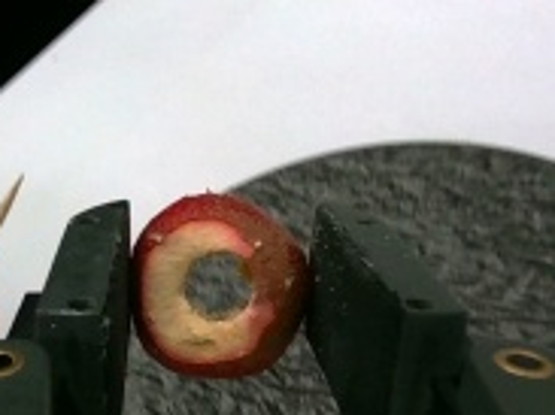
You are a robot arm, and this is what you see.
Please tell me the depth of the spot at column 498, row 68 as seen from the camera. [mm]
285 mm
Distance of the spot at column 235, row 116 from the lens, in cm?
34.3 cm
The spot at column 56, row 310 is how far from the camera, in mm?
70 mm
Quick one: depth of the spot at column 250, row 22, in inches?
16.0 in
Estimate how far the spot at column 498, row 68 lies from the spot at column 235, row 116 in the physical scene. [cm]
12.5 cm
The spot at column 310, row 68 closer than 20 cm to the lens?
no
